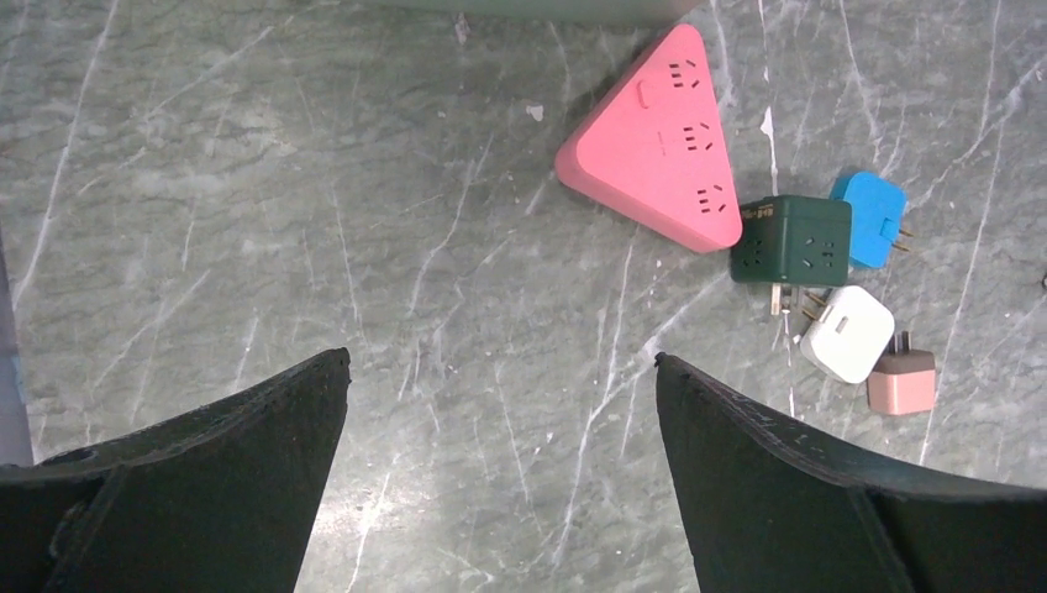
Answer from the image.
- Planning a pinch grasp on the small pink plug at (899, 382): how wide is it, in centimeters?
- 4.5 centimeters
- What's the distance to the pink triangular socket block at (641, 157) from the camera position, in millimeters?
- 334 millimeters
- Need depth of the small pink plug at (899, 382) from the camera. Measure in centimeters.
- 39.5 centimeters
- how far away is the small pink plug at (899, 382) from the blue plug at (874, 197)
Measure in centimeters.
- 14.0 centimeters
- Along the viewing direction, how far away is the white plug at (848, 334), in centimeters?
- 39.7 centimeters
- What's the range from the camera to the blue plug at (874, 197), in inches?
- 15.7 inches
